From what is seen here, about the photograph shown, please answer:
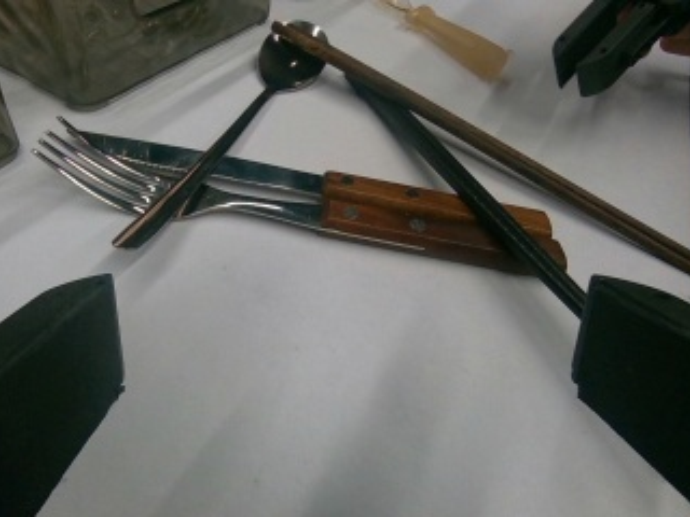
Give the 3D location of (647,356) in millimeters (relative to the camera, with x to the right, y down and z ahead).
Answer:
(46, 15, 76)

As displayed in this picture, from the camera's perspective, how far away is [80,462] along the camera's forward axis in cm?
11.5

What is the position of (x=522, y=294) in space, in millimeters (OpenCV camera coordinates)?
(69, 14, 189)

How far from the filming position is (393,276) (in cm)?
18.0

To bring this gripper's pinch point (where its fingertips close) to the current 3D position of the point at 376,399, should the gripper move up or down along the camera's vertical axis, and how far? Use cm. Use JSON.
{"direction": "down", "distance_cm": 3.6}

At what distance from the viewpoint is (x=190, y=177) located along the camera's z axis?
0.178 m

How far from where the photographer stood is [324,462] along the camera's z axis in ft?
0.428

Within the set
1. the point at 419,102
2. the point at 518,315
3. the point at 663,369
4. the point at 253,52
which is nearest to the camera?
the point at 663,369

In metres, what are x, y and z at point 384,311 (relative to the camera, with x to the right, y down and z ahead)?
(0.014, 0.019, 0.169)

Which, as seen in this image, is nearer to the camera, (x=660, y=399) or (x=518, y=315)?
(x=660, y=399)

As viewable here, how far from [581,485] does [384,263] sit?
0.094 m

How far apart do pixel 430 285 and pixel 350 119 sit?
106mm

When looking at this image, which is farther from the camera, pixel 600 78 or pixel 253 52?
pixel 253 52

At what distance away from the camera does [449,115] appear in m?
0.237

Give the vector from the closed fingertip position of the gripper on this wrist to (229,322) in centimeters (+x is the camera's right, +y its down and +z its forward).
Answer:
(-3.7, 1.3, 3.7)

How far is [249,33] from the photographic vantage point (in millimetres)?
276

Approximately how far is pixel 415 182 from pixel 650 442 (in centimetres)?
15.7

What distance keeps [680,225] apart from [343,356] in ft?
0.632

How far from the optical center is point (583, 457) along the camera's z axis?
150 millimetres

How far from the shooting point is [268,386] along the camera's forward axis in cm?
14.1

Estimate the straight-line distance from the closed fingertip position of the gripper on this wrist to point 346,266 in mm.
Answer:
64

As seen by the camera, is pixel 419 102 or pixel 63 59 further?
pixel 419 102

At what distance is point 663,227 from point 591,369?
0.626 ft

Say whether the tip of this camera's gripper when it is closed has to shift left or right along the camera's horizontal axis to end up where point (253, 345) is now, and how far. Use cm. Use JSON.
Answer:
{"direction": "left", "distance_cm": 2.9}

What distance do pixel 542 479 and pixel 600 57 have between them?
0.632 ft

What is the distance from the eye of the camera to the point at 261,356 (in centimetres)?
14.6

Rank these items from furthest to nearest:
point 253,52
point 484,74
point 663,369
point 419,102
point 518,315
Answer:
point 484,74 → point 253,52 → point 419,102 → point 518,315 → point 663,369
